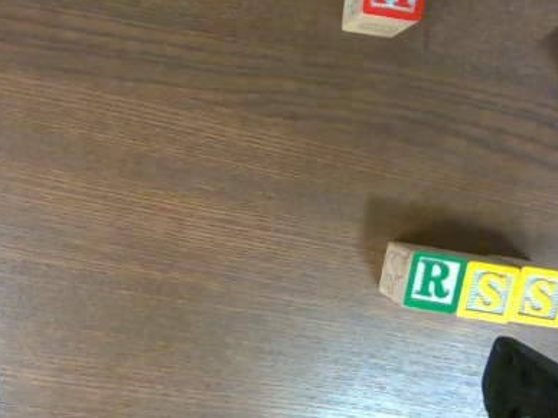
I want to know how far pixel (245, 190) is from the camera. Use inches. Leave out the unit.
10.2
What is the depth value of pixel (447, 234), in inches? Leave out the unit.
11.2
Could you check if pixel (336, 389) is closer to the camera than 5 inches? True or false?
False.
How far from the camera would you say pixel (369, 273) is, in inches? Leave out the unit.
10.9
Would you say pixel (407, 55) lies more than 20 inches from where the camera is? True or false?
False.
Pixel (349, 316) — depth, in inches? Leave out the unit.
11.0
